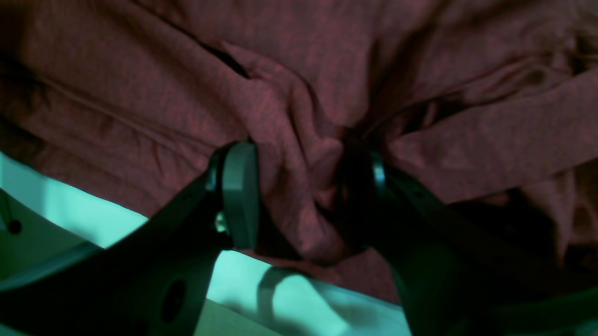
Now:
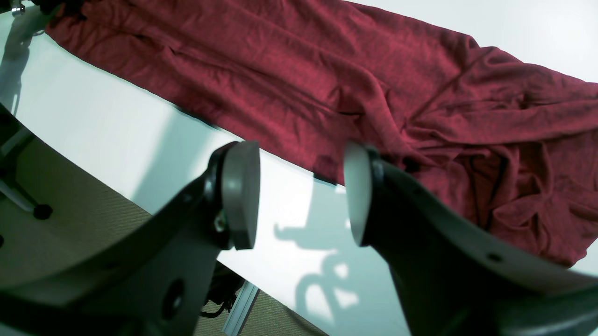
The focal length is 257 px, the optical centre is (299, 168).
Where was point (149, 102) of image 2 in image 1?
out of view
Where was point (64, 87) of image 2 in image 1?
out of view
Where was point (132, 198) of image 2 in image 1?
out of view
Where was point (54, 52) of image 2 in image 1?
out of view
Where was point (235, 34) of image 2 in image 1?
out of view
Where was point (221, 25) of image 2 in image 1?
out of view
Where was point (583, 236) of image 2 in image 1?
out of view
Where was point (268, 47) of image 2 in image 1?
out of view
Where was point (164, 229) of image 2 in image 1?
on the gripper
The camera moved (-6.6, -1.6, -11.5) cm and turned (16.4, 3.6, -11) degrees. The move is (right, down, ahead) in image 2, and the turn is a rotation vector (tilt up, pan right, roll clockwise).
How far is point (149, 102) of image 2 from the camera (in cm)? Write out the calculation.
Match in image 1: out of view, so can't triangulate
Estimated depth ≈ 29.7 cm
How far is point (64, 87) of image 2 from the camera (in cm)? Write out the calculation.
Match in image 1: out of view, so can't triangulate
Estimated depth ≈ 31.6 cm
